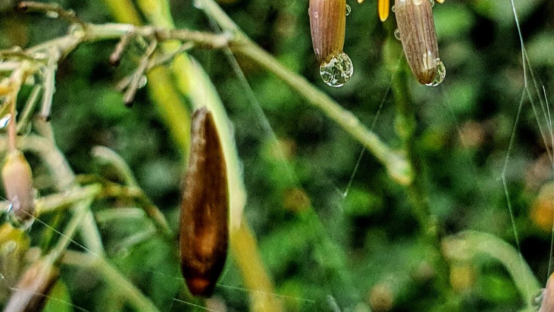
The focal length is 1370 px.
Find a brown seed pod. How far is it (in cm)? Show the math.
Location: (205, 207)
Endpoints: (202, 296), (206, 109)
Size in the image = √((206 - 202)² + (296 - 109)²) = 187 px
Real size ≈ 1.7 cm
Depth = focal length · real size / size in the image = 1370 · 1.7 / 187 = 12.5 cm
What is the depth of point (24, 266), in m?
0.137
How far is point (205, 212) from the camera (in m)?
0.125
